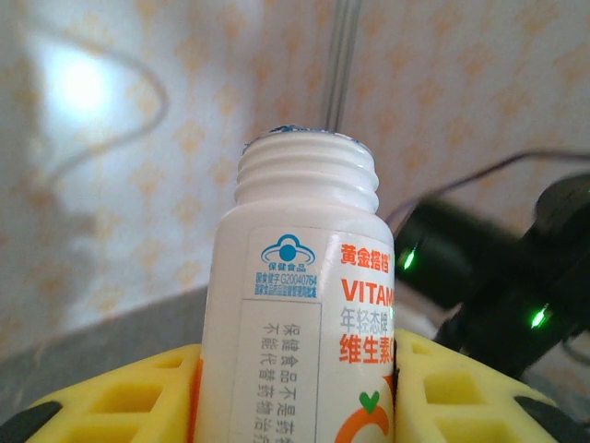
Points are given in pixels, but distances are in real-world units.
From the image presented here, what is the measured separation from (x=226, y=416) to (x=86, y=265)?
0.549m

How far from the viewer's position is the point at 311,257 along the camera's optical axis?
2.63 inches

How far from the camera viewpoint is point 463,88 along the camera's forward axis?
0.633 metres

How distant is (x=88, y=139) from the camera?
1.574 ft

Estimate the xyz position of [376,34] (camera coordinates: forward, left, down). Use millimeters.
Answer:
(718, -172, -374)

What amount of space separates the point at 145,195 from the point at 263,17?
1.178 ft

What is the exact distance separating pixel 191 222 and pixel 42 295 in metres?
0.244

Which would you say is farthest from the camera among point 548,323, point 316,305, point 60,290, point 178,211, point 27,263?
point 178,211

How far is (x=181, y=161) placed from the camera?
591mm

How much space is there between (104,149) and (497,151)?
24.50 inches

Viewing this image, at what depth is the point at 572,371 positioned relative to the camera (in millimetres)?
591

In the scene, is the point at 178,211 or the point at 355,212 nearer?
the point at 355,212

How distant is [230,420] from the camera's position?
6.3 centimetres

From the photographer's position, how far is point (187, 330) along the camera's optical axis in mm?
574

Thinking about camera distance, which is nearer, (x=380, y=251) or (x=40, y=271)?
(x=380, y=251)

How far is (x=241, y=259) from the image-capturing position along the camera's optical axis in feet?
0.233

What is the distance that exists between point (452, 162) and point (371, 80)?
238 millimetres

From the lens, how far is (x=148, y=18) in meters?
0.485

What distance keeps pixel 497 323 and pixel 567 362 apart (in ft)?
1.673

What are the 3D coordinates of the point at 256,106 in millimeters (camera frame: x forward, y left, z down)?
(667, 62, -213)

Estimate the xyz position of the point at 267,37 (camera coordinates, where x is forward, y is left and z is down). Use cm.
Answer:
(63.4, 4.0, -32.5)

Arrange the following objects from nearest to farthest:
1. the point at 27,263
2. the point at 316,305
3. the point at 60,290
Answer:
the point at 316,305 → the point at 27,263 → the point at 60,290

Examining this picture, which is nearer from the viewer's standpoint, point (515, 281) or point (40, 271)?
point (515, 281)
